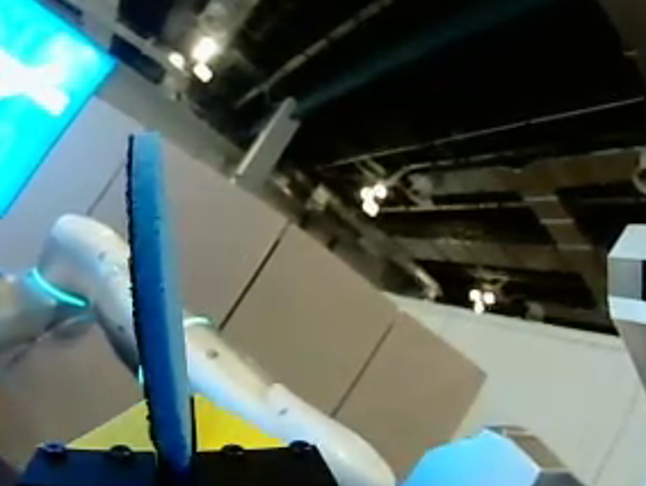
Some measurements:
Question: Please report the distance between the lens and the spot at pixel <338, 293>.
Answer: 2.37 metres

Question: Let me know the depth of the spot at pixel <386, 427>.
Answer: 2.46 metres

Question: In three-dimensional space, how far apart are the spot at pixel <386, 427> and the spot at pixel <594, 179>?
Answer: 4.67 metres

